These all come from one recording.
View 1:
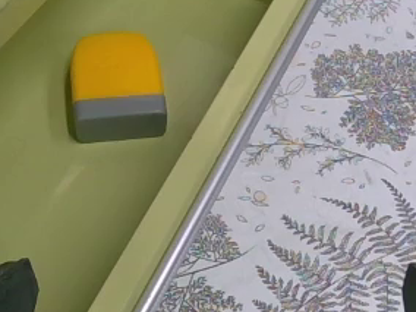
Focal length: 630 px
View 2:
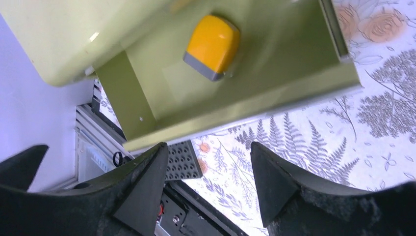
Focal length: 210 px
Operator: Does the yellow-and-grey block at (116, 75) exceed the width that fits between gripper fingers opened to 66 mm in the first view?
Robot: no
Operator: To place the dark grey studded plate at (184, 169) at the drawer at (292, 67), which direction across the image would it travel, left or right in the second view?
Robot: right
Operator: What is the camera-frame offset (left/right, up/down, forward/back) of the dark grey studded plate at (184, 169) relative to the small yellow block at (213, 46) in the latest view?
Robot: 51 mm left, 158 mm down, 199 mm forward
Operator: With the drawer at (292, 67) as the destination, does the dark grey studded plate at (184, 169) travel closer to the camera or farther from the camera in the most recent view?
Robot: closer
